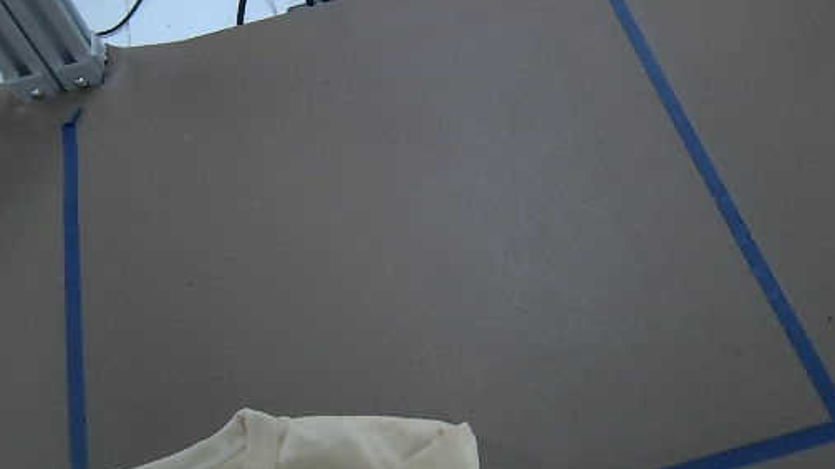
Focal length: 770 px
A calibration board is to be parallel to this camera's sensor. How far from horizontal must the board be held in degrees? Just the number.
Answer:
33
